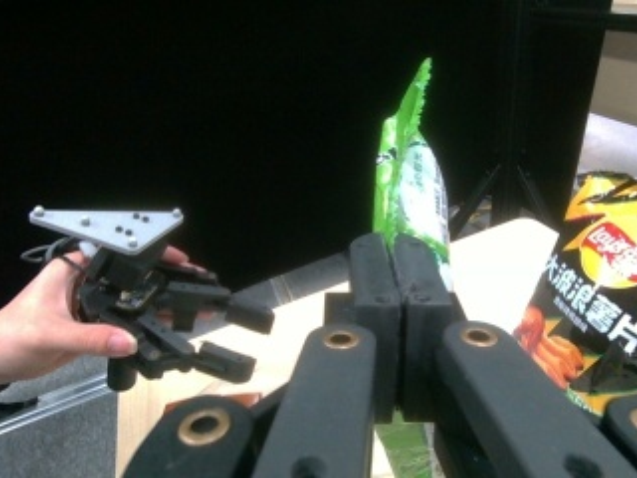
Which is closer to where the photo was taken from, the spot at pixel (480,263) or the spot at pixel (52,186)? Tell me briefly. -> It's the spot at pixel (480,263).
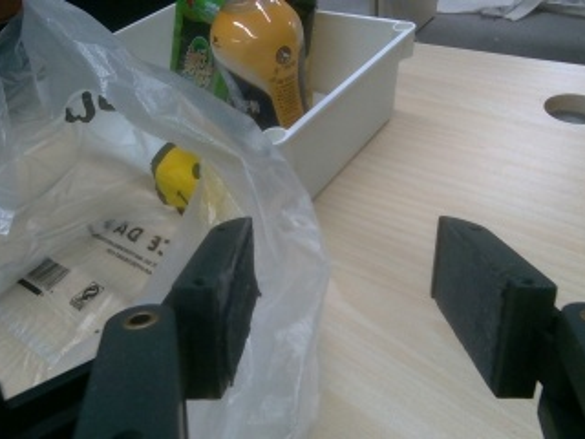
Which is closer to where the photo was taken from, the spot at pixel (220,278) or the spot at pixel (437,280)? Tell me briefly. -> It's the spot at pixel (220,278).
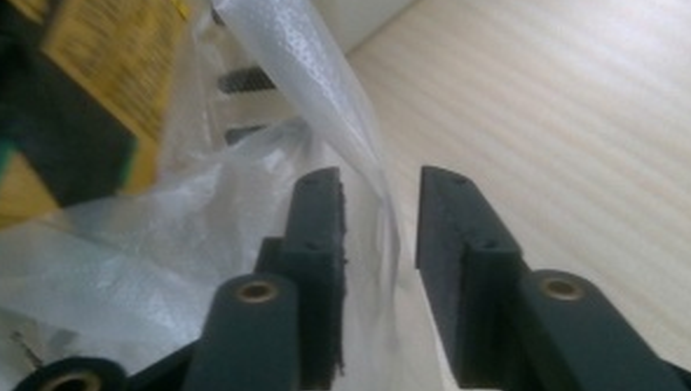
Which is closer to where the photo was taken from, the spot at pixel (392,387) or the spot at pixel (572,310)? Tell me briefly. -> It's the spot at pixel (572,310).
